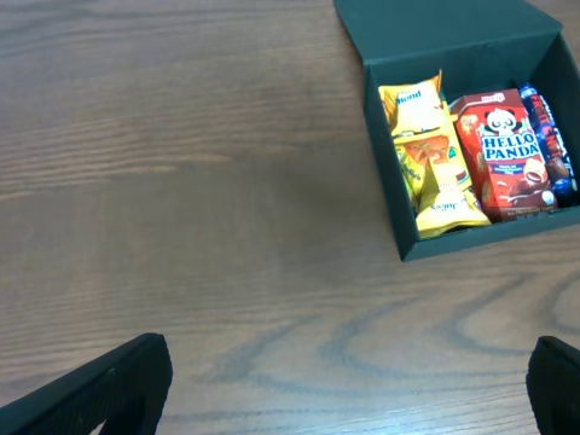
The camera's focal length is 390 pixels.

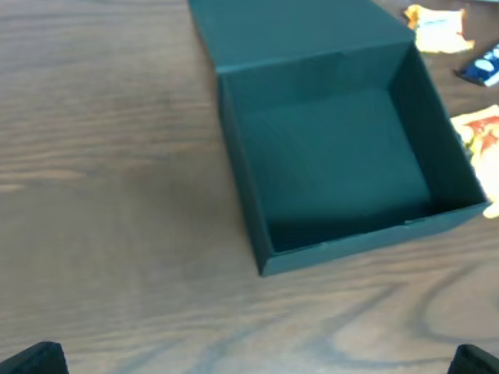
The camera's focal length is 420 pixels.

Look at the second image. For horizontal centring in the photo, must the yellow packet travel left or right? Left
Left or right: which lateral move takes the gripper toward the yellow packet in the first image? Right
